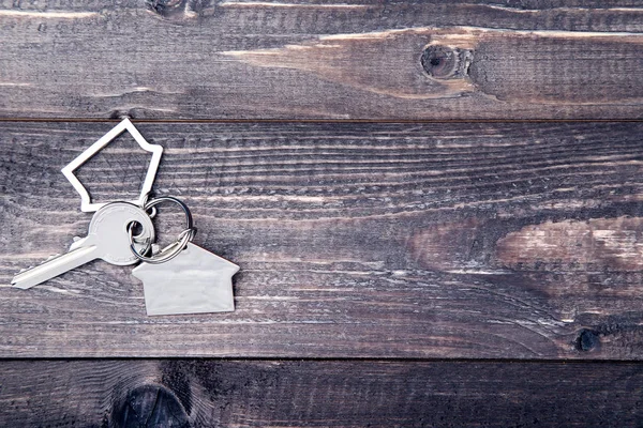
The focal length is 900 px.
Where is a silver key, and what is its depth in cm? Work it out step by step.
Position in the image: (95, 244)
Opposite edges: (14, 286), (149, 217)
Size in pixels = √((149 - 14)² + (286 - 217)²) = 152 px
Real size ≈ 5.4 cm
Distance = focal length · real size / size in pixels = 900 · 5.4 / 152 = 32.0 cm
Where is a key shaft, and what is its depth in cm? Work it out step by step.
Position in the image: (55, 266)
Opposite edges: (12, 285), (96, 248)
Size in pixels = √((96 - 12)² + (285 - 248)²) = 92 px
Real size ≈ 3.3 cm
Distance = focal length · real size / size in pixels = 900 · 3.3 / 92 = 32.3 cm
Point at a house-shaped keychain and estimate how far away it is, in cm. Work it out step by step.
Position in the image: (188, 284)
Opposite edges: (143, 286), (232, 280)
Size in pixels = √((232 - 143)² + (286 - 280)²) = 89 px
Real size ≈ 3.2 cm
Distance = focal length · real size / size in pixels = 900 · 3.2 / 89 = 32.4 cm
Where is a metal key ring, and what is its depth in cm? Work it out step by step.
Position in the image: (172, 246)
Opposite edges: (149, 262), (184, 204)
Size in pixels = √((184 - 149)² + (262 - 204)²) = 68 px
Real size ≈ 2.4 cm
Distance = focal length · real size / size in pixels = 900 · 2.4 / 68 = 31.8 cm
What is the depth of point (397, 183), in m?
0.328
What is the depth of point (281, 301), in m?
0.330
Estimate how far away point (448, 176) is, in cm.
32.8
